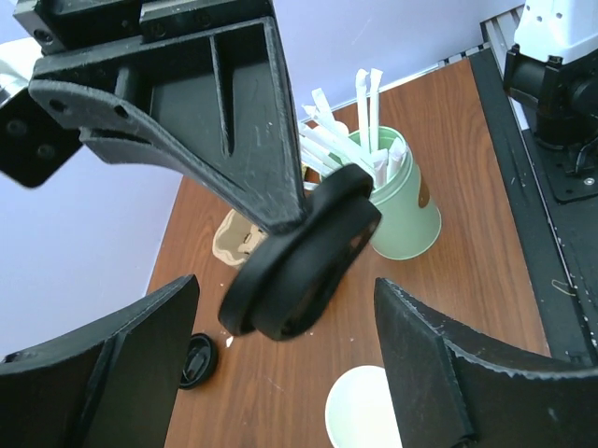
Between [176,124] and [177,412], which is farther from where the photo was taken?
[177,412]

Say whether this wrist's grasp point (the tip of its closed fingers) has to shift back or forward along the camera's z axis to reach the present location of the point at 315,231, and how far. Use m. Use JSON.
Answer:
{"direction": "back", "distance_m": 0.024}

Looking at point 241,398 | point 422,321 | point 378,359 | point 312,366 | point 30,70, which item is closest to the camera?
point 422,321

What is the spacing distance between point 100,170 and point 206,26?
736 millimetres

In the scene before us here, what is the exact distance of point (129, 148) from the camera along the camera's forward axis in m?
0.165

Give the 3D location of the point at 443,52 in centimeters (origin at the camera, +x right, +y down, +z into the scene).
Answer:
(26.4, -33.3, 69.0)

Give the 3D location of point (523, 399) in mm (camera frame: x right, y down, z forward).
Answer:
(31, 25, 51)

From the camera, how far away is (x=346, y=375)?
0.367 metres

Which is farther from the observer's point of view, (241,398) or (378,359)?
(241,398)

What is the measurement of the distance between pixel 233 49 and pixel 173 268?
0.700 m

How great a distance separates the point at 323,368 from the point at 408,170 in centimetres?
28.0

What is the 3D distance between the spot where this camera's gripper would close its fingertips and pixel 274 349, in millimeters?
425

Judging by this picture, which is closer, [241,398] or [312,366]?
[312,366]

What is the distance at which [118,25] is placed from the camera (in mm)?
144

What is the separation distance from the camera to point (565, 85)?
353 mm

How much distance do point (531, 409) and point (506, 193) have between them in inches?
19.35

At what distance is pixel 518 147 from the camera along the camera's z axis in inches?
19.64

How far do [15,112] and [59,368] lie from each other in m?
0.163

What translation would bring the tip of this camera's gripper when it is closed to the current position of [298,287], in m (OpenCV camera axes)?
(0.006, -0.004, -0.028)

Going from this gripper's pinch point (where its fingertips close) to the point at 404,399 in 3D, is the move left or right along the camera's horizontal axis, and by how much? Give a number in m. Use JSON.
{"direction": "right", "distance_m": 0.038}

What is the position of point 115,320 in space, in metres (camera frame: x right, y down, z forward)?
(-0.051, 0.025, 0.098)

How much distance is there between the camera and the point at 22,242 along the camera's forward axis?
60.6cm

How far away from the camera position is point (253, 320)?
12.8cm

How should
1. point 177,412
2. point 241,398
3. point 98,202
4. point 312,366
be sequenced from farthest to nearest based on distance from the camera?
point 98,202 → point 177,412 → point 241,398 → point 312,366

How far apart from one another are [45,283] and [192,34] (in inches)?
25.75

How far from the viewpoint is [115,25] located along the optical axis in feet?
0.472

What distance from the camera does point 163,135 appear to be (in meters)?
0.134
